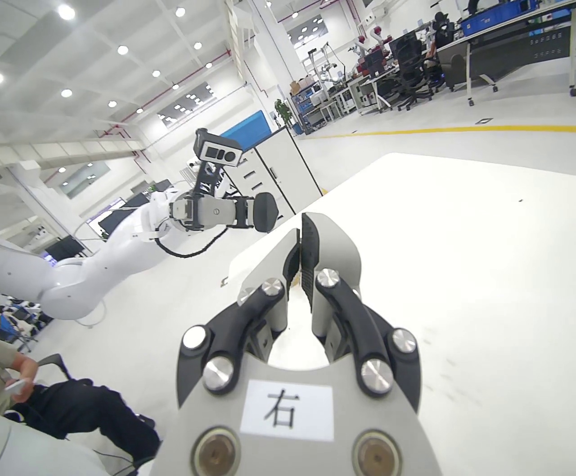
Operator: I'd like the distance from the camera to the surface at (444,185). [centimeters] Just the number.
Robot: 38
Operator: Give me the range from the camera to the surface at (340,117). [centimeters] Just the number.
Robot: 577
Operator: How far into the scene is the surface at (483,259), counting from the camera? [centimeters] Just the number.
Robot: 24
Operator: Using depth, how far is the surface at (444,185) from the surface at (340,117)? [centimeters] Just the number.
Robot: 620
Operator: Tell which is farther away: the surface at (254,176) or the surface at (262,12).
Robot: surface at (262,12)
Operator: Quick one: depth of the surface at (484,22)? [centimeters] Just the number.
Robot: 170
